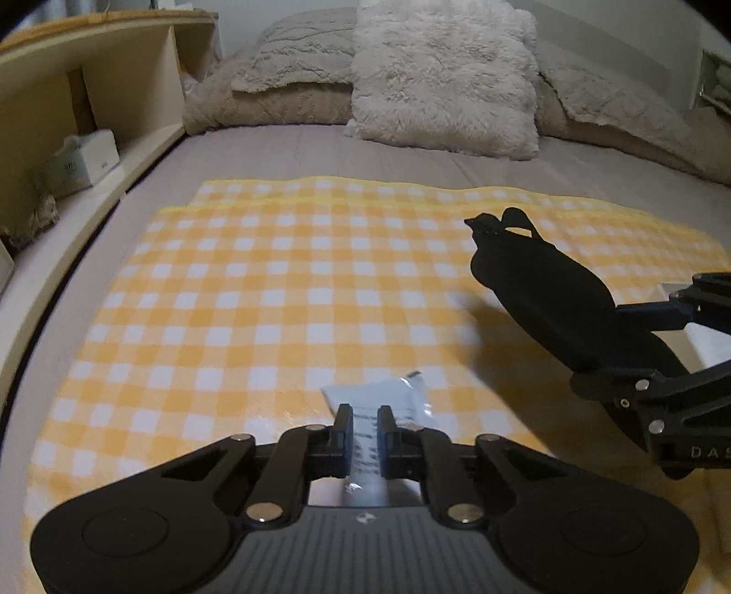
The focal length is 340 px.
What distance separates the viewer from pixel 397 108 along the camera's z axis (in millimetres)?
496

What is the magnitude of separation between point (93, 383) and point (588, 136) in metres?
1.069

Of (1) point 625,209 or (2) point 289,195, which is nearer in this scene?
(2) point 289,195

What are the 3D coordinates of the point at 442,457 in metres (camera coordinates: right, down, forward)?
(0.021, 0.033, 0.085)

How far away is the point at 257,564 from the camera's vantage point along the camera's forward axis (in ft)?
0.148

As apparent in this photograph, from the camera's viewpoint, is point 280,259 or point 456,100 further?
point 456,100

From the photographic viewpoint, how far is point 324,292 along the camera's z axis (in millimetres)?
286

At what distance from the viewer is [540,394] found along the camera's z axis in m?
0.232

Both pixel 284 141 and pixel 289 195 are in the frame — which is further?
pixel 284 141

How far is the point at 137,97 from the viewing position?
1.614 feet

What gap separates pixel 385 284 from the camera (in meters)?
0.299

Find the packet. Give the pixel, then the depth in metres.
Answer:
[384, 395], 0.221 metres

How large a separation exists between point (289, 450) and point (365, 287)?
8.63 inches

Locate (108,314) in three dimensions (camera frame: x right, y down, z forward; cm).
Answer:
(-23.3, -1.7, 24.6)

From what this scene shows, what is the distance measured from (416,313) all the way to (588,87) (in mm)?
864

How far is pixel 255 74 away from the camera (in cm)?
50.6

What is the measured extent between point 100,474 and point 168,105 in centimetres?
75.4

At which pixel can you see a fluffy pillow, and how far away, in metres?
[443, 77], 0.450 metres

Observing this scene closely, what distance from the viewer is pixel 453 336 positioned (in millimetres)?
265

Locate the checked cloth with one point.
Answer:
(256, 292)
